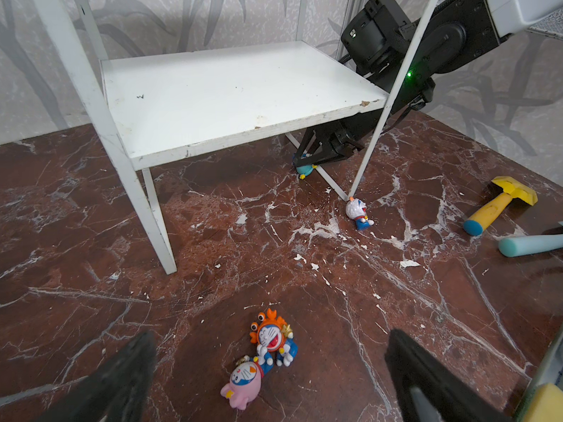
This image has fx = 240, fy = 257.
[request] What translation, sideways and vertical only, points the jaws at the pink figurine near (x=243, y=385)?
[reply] 0.9 inches left, 5.4 inches down.
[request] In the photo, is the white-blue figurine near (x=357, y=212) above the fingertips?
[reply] Yes.
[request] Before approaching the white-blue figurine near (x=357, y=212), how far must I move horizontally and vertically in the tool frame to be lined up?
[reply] 5.2 inches right, 2.9 inches down.
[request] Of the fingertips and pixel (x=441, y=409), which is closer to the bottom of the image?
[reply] Pixel (x=441, y=409).
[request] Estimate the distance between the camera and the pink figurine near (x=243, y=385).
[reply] 8.2 inches.
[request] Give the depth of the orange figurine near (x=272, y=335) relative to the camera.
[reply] 9.3 inches.
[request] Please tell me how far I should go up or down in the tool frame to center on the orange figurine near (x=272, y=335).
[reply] 4.9 inches down.
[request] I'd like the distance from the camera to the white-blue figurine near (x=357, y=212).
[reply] 13.8 inches.
